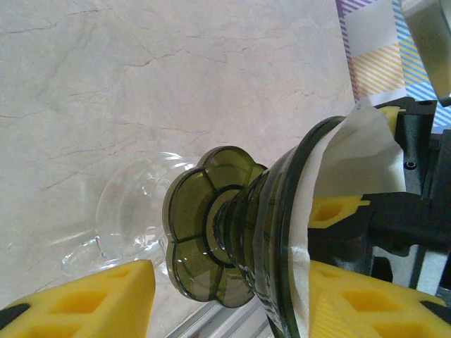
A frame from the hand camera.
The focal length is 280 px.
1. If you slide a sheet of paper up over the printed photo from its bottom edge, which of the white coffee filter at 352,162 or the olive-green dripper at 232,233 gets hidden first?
The olive-green dripper.
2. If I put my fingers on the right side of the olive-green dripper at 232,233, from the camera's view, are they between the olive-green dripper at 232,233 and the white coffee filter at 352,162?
Yes.
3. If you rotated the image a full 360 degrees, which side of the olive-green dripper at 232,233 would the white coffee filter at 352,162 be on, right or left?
Right.
